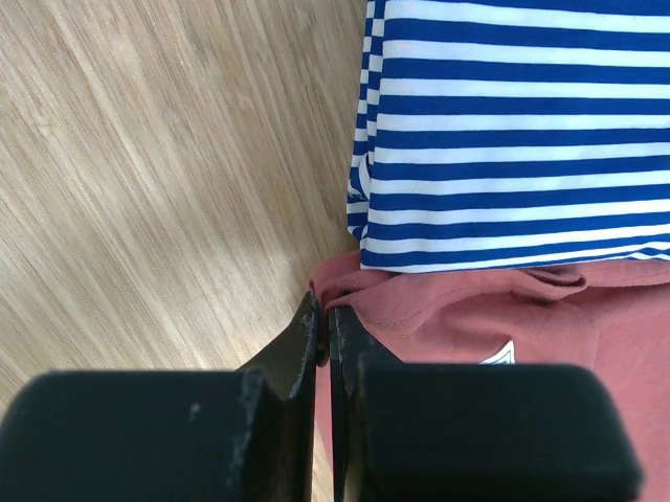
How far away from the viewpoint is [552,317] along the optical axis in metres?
0.168

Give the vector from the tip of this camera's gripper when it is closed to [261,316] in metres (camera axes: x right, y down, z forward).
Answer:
(-0.028, 0.008, 0.025)

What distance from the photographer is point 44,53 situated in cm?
12.2

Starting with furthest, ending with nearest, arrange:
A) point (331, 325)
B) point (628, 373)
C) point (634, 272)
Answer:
point (628, 373) > point (634, 272) > point (331, 325)

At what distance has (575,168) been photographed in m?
0.125

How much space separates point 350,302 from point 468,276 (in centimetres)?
4.7

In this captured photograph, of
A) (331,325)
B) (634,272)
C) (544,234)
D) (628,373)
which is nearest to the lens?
(331,325)

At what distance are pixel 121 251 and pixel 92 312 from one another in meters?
0.030

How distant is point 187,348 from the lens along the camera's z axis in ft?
0.575

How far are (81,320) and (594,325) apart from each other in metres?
0.213

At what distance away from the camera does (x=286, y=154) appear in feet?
0.482

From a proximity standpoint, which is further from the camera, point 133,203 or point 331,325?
point 133,203

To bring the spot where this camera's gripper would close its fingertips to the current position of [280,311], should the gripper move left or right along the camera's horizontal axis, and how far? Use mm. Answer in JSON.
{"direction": "left", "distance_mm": 20}

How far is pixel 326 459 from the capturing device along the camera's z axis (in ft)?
0.311

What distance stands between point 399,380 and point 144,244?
0.467 ft

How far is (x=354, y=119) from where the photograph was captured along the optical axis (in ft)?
0.478

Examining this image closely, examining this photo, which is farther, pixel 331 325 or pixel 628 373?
pixel 628 373

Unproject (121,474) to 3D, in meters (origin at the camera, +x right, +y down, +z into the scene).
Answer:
(-0.015, 0.015, 0.028)

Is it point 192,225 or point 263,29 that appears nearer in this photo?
point 263,29

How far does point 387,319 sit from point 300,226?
1.91 inches

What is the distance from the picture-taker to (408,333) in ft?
0.522

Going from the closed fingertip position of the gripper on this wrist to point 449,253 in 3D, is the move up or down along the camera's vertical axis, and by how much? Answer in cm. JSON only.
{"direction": "up", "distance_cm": 1.8}

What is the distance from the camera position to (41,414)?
0.101ft

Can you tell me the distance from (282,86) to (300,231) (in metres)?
0.053

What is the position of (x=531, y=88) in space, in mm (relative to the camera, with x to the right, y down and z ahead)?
(54, -46, 113)

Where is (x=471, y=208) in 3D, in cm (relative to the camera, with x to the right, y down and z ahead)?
(4.2, -1.4, 12.6)

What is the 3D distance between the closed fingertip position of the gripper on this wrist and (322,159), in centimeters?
5.2
